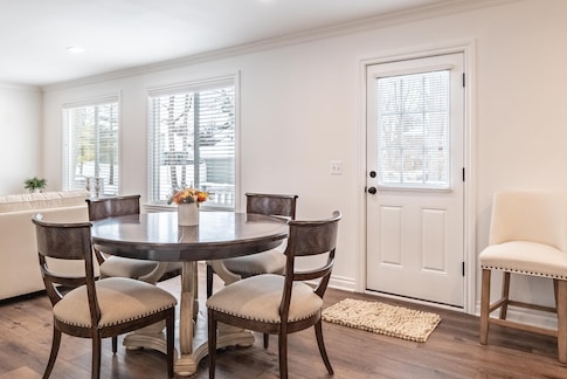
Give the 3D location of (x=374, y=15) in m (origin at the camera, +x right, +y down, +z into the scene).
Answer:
(0.74, -1.43, 3.68)

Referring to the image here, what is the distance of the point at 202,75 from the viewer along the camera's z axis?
4.84 meters

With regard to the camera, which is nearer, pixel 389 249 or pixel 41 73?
pixel 389 249

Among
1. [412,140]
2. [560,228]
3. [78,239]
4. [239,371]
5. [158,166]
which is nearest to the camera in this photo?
[78,239]

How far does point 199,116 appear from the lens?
4.97 metres

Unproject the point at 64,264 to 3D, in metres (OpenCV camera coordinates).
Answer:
(-1.93, 0.66, 3.74)

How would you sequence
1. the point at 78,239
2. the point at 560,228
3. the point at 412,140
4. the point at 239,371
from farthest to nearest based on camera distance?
the point at 412,140 > the point at 560,228 > the point at 239,371 > the point at 78,239

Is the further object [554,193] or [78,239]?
[554,193]

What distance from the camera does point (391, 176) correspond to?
12.3ft

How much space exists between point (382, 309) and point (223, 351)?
137cm

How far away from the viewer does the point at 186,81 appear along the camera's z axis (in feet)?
16.3

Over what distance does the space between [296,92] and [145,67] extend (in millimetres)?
2239

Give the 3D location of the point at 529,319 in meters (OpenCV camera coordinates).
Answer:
(1.72, 0.92, 3.20)

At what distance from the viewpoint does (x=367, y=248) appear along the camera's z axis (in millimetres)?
3877

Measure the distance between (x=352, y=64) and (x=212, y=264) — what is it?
2.15 meters

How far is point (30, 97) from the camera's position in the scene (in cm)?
655

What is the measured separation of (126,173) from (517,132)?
4407 millimetres

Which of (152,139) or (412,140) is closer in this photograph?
(412,140)

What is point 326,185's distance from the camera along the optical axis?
4.03 meters

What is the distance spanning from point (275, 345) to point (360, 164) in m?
1.77

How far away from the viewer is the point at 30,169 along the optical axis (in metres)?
6.63

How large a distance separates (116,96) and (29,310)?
326cm

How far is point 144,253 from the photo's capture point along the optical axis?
6.54 ft
